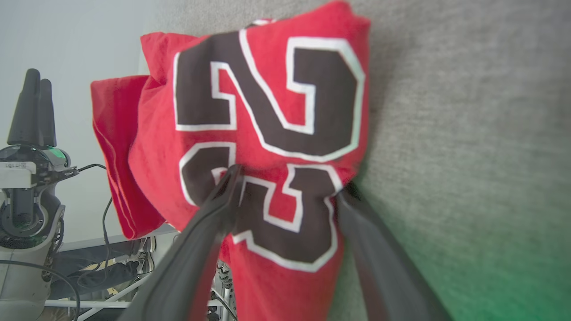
**What's the range from the camera to point (359, 223) in inches? Reply in plain English.**
Close to 2.8 inches.

**Check whether the distance from the camera to point (369, 219) is below 7 inches. Reply YES or NO.**
YES.

**Depth reading at point (385, 241) in inches? Reply in plain English.**
The depth is 2.5 inches.

**How far is point (341, 116) from where the picture was taken in inches? Reply in plain English.**
3.0 inches or so.

